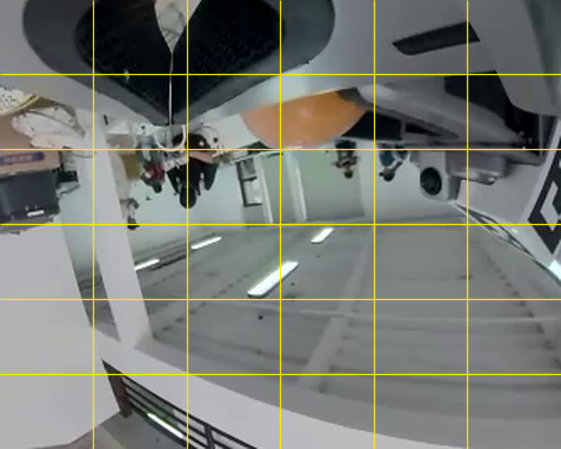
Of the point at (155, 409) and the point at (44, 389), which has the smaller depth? point at (44, 389)
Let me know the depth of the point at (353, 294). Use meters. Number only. 2.74
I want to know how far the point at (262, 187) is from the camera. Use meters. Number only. 5.28
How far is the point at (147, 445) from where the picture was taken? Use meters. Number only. 3.45
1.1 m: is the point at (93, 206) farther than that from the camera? Yes
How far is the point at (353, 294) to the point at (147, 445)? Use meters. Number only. 4.75
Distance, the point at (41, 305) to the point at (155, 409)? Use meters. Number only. 1.78
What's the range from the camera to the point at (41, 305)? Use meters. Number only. 1.61
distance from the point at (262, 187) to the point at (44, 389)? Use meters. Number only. 4.90
